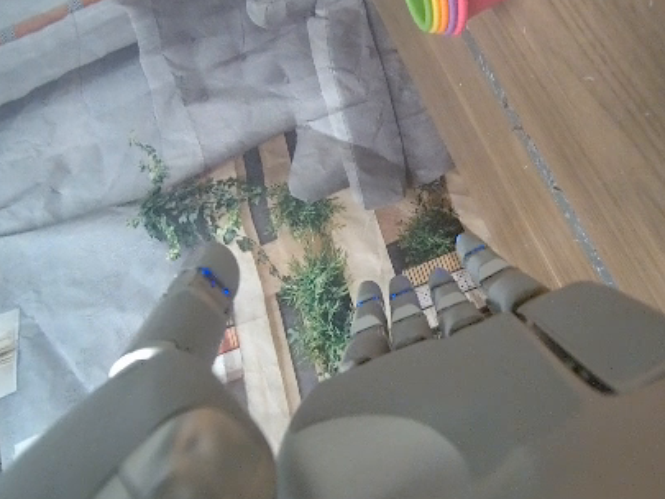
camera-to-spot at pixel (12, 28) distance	894 millimeters
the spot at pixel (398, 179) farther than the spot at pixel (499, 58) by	311 millimeters
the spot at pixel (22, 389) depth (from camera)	677 millimeters
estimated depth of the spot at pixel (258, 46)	722 millimeters
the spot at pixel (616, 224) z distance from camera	206 millimeters
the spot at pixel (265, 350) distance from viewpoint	576 millimeters
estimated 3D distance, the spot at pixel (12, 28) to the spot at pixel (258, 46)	541 millimeters
